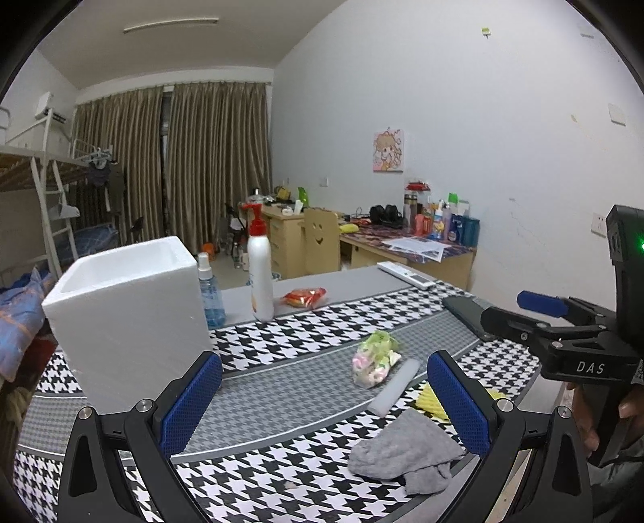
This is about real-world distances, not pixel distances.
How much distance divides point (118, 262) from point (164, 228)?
3.627 metres

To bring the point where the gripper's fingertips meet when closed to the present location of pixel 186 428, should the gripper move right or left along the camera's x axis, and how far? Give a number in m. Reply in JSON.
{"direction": "left", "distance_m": 0.049}

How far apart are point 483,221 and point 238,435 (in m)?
1.307

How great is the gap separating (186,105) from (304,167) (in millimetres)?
2216

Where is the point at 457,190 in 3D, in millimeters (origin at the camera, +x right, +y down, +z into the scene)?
(719, -484, 1143)

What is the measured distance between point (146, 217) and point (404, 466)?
3910 millimetres

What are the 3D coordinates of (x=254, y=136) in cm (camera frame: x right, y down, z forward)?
(-106.8, -222.2, 326.5)

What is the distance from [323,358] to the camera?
1.100ft

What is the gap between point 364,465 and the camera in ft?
0.531

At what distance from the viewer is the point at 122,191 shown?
2447 mm

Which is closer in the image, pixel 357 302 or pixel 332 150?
pixel 357 302

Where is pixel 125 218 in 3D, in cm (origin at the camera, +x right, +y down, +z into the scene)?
(-287.0, -89.3, 265.6)

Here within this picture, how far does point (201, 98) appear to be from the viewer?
2.598m

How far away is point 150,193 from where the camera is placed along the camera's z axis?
2.767m

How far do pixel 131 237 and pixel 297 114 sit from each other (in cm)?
253.2

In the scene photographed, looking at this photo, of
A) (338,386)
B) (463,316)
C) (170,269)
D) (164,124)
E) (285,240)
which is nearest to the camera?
(170,269)

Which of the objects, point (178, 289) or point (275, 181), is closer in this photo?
point (178, 289)

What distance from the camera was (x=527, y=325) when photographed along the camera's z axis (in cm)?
11.5

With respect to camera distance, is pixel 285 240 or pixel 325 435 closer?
pixel 325 435

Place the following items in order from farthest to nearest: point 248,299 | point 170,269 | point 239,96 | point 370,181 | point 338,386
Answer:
point 239,96, point 370,181, point 248,299, point 338,386, point 170,269

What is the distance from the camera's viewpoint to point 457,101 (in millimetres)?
946

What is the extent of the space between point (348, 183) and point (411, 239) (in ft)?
3.483

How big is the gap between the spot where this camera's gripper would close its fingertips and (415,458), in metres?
0.149

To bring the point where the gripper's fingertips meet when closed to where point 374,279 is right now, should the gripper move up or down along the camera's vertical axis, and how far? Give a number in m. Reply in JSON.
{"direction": "up", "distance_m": 0.036}

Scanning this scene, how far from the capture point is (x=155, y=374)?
0.199 m

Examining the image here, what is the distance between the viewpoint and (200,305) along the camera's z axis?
0.219 meters

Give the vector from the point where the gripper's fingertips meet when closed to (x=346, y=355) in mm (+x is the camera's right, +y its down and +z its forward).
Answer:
(32, 72, 212)
